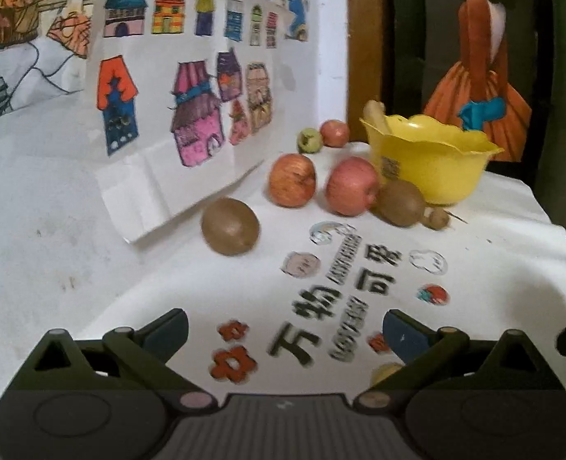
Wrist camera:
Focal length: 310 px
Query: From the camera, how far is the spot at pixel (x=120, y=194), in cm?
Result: Maybe 22.6 cm.
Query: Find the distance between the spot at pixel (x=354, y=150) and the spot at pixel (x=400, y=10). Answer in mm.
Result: Around 509 mm.
